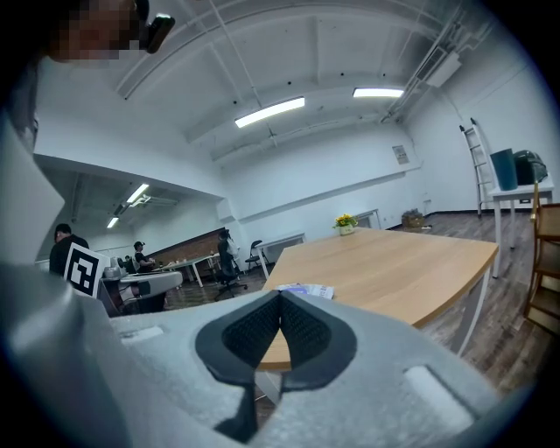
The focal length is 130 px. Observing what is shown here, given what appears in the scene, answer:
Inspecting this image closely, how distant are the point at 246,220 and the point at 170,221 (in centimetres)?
285.7

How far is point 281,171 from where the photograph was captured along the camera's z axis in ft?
10.482

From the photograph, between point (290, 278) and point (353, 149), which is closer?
point (290, 278)

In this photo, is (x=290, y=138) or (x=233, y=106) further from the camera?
(x=290, y=138)

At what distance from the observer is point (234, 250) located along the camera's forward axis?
2.237 meters

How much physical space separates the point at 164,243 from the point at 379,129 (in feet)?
25.451

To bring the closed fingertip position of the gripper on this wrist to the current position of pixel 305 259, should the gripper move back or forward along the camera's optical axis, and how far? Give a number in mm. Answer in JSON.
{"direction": "forward", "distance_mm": 655}

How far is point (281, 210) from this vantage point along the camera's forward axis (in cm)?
333.9

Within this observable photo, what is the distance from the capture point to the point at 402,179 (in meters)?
2.774

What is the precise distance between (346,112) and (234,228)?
4172mm

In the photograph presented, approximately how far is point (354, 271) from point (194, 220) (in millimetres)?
4313

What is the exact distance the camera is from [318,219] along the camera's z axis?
10.585 feet

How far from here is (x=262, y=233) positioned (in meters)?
3.421

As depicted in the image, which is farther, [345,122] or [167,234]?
[167,234]

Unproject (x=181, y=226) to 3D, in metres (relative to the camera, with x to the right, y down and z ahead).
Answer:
(-3.244, 0.032, 3.640)

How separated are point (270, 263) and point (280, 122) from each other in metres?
3.556

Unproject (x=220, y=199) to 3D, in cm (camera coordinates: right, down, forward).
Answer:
(-159.1, -65.3, 319.6)

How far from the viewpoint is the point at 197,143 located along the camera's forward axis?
231.3 cm

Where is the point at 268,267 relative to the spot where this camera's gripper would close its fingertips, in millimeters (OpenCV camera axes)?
(-360, 1029, 3176)

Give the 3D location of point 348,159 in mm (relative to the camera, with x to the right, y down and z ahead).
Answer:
(1687, -1672, 2957)

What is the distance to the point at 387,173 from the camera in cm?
281.7

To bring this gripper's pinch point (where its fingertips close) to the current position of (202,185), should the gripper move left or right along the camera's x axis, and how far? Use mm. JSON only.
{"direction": "left", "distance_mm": 1666}

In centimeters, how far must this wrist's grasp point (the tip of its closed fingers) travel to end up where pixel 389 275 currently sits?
38.6

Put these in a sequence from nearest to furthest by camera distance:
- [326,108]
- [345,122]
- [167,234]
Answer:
[326,108] < [345,122] < [167,234]

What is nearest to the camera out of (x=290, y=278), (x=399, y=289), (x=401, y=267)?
(x=399, y=289)

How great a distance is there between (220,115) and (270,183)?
188.7cm

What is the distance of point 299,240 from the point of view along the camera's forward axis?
331.1 cm
